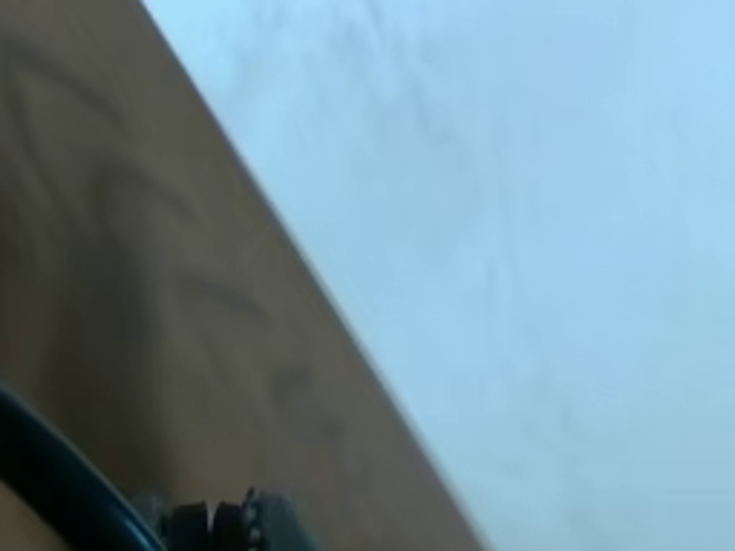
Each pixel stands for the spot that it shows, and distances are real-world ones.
Distance between pixel (661, 350) and pixel (422, 226) please
A rough figure will do.
The distance is about 19 cm.
What's the range from the camera to pixel (661, 350)? A rough figure will do.
Close to 69 cm.
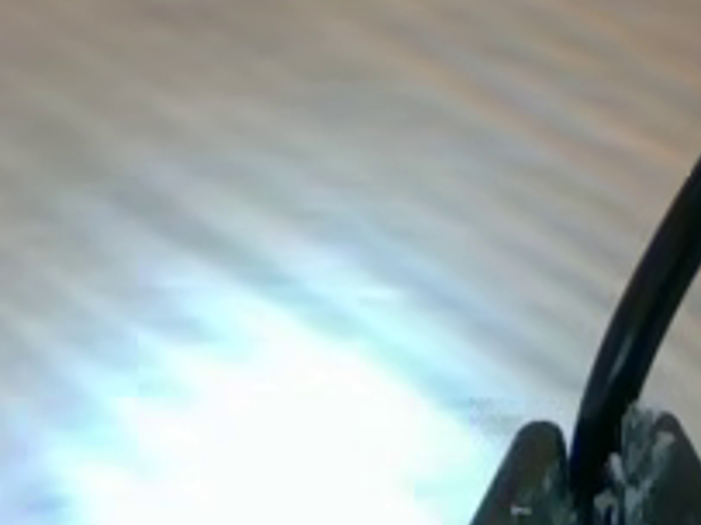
Distance between pixel (302, 164) and pixel (353, 291) please
A rough figure will do.
The distance is about 2 cm.
What's the range from the camera to pixel (329, 139)? A rough figure will do.
Close to 18 cm.
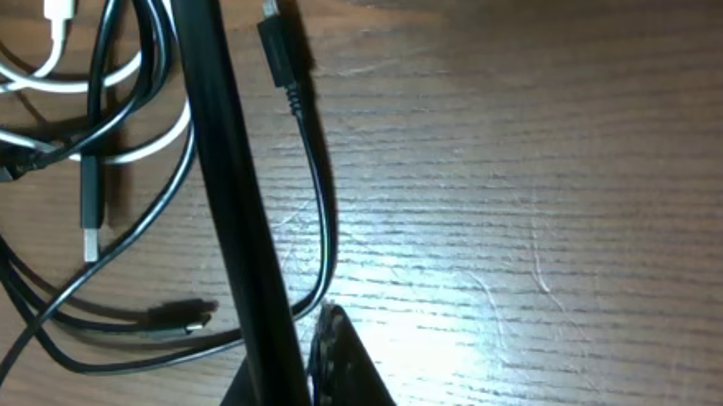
Distance between pixel (135, 235) and pixel (528, 178) please
A rough figure will do.
The distance is about 14 cm.
What's the range from the camera to pixel (439, 51)? A rough figure will do.
Close to 16 cm.
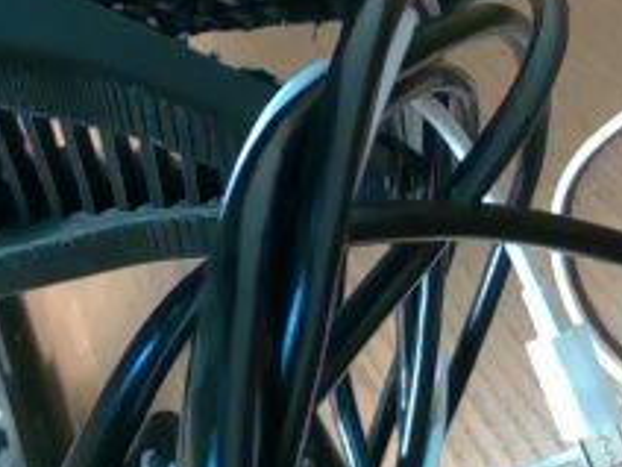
Distance between pixel (107, 318) and pixel (162, 110) please
A rough figure will do.
The distance is about 44 cm.
What's the range from the camera to pixel (206, 1)? A rough figure will do.
Close to 15 cm.
